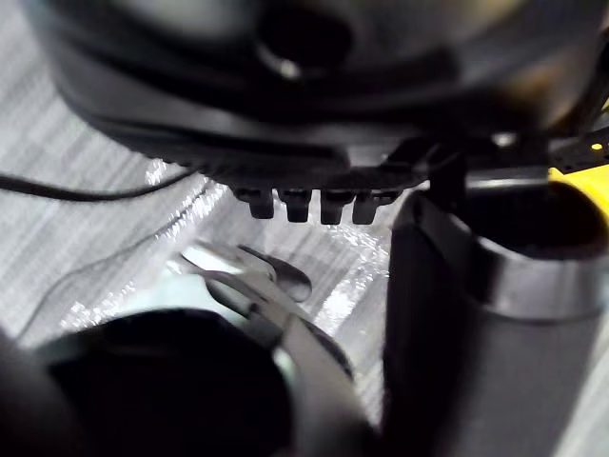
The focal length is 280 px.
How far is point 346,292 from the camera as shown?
2.034 ft

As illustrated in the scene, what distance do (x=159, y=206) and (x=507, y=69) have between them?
0.65 metres

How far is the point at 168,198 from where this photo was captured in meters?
0.58

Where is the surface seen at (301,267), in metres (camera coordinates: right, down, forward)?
(-0.035, 0.048, 0.604)

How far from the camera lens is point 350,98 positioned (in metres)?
0.04

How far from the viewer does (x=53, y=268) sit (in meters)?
0.58

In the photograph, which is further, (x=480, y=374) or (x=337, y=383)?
(x=337, y=383)

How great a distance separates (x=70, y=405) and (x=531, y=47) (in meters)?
0.10

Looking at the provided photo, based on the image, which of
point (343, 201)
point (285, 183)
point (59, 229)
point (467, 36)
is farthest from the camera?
point (59, 229)

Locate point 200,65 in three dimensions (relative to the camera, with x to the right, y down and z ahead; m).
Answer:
(-0.016, -0.024, 0.038)

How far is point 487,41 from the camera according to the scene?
35mm

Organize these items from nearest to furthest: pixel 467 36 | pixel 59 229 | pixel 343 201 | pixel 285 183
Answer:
pixel 467 36 < pixel 285 183 < pixel 343 201 < pixel 59 229

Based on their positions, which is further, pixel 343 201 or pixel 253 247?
pixel 253 247

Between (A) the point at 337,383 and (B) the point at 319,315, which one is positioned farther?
(B) the point at 319,315

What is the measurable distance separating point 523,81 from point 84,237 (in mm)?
737

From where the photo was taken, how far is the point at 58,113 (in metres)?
0.56

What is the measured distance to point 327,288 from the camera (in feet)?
2.02

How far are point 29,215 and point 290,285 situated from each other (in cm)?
54.6

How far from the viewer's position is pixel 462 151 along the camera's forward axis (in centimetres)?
4.7

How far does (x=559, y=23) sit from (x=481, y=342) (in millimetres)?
46

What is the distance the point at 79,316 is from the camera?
0.58m

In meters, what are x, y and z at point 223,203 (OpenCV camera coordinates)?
(-0.197, -0.086, 0.590)
